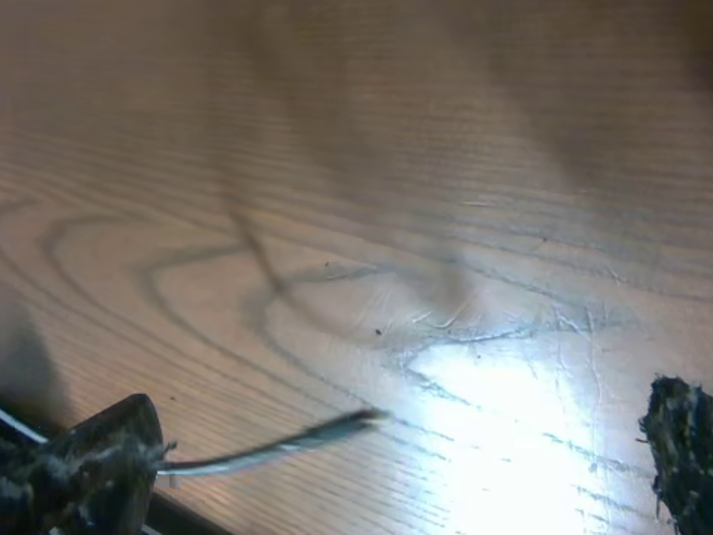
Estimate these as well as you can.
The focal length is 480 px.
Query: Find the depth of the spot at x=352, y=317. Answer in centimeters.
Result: 26 cm
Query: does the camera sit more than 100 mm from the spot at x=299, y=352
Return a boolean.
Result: True
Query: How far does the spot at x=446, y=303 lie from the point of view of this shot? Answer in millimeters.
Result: 230 mm
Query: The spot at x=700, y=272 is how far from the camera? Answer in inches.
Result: 7 in
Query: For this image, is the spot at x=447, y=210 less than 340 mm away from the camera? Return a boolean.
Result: True
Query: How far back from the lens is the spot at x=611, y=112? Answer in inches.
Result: 7 in
